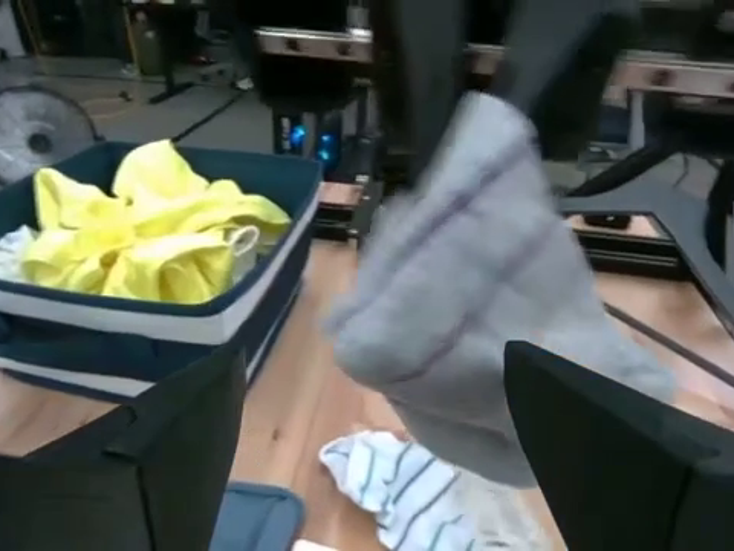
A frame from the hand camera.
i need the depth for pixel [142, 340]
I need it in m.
around 0.337 metres

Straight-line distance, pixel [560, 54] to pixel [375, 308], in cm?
around 8.5 centimetres

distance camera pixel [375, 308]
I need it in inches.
around 4.5 inches

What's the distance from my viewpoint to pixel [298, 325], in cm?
around 51.5 centimetres

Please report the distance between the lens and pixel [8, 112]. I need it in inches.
around 94.9 inches

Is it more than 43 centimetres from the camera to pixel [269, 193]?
yes

